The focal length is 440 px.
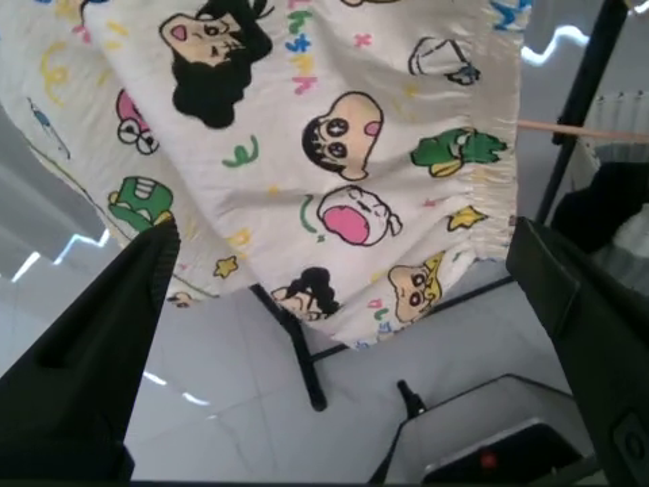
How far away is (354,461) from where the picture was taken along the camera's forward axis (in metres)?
1.09

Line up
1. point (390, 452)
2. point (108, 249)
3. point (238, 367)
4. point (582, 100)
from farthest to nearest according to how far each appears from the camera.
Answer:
1. point (108, 249)
2. point (238, 367)
3. point (390, 452)
4. point (582, 100)

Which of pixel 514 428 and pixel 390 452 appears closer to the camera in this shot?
pixel 514 428

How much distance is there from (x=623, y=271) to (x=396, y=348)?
1.837 ft

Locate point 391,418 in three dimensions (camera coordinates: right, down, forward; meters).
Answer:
(0.171, 0.447, 1.124)

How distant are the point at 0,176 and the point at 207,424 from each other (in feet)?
3.27

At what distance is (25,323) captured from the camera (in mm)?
1485

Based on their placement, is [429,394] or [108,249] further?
[108,249]

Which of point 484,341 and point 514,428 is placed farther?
point 484,341

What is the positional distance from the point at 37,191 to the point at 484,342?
1.48 m

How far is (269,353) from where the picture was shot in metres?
1.27

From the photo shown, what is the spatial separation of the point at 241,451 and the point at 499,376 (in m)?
0.70

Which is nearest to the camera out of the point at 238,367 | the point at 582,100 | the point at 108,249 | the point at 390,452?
the point at 582,100

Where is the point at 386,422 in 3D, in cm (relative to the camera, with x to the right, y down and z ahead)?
(15.7, 45.7, 112.1)

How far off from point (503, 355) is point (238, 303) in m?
0.77

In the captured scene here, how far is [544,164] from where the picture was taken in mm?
1421

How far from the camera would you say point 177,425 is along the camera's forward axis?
1211 mm

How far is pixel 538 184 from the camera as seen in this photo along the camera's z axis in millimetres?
1384

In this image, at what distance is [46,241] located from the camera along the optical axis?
1.59 m

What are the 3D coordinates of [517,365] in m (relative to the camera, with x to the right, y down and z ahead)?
(0.494, 0.314, 1.139)

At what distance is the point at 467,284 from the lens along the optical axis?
122.9 cm

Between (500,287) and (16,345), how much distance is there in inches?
61.66

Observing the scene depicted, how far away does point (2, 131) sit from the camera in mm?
1225
